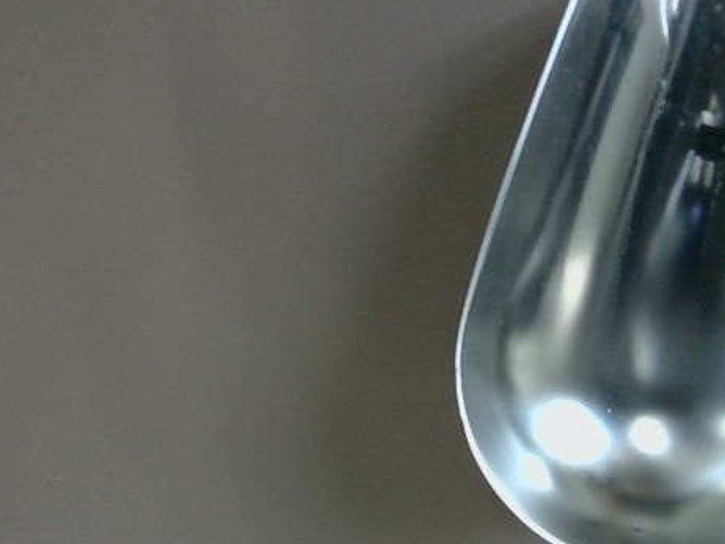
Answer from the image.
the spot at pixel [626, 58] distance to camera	0.16 meters
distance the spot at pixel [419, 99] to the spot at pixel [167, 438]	0.13 meters
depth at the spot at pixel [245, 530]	0.24 meters
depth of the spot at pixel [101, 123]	0.22 meters
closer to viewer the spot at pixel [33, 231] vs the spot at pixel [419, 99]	the spot at pixel [419, 99]
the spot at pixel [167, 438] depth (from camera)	0.24 meters
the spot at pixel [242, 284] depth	0.22 meters
